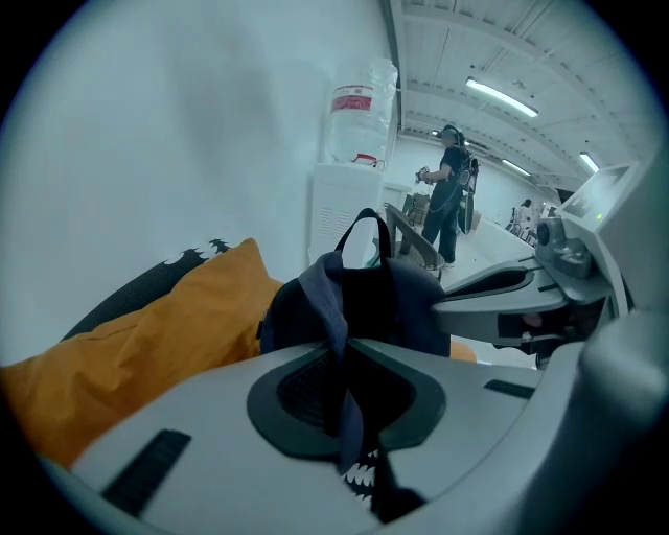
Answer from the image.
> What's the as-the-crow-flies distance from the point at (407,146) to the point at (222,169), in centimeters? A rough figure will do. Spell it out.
six hundred three centimetres
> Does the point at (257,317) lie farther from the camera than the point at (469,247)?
no
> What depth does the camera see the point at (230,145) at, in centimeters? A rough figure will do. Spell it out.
twenty-eight centimetres
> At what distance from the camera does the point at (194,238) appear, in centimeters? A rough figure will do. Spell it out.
twenty-eight centimetres
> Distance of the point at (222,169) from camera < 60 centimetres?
yes
